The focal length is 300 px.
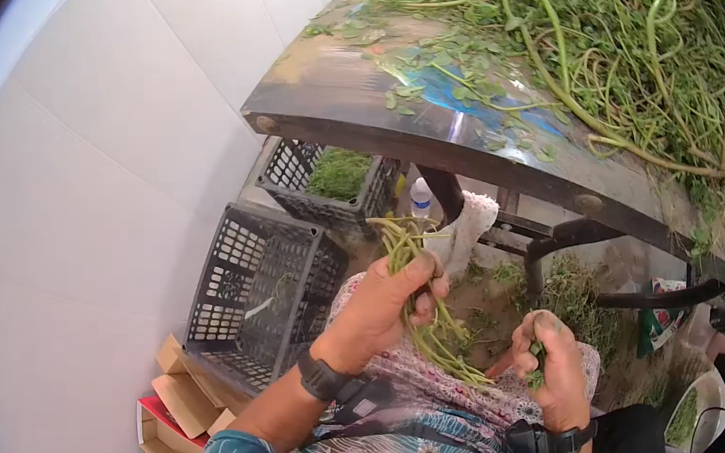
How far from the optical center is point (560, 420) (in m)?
0.208

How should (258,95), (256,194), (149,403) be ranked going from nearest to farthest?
(258,95) < (149,403) < (256,194)

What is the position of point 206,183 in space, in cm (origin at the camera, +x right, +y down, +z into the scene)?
(-61.8, -17.7, 104.7)

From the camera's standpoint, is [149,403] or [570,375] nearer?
[570,375]

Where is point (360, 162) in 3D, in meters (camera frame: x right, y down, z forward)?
(-0.010, -0.227, 1.037)

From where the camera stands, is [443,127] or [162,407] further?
[162,407]

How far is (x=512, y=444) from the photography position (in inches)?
9.09

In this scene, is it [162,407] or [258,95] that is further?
[162,407]

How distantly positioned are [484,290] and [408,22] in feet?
2.591

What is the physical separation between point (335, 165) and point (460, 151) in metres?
0.852

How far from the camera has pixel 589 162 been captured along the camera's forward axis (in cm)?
20.1

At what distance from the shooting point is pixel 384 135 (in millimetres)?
258

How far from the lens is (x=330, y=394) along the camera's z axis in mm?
254

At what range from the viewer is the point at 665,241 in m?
0.172

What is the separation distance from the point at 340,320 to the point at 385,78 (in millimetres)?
236

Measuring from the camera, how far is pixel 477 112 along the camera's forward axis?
9.31 inches

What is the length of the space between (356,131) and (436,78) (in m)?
0.097

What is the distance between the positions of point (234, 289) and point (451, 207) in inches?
30.54

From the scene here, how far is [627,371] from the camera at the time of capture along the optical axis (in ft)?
2.151

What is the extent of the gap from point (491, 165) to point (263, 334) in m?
0.968

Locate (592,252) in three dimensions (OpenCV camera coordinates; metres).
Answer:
(0.838, 0.079, 0.837)

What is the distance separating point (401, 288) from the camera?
255mm

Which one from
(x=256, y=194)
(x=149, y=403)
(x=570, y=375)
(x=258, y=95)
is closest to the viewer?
(x=570, y=375)
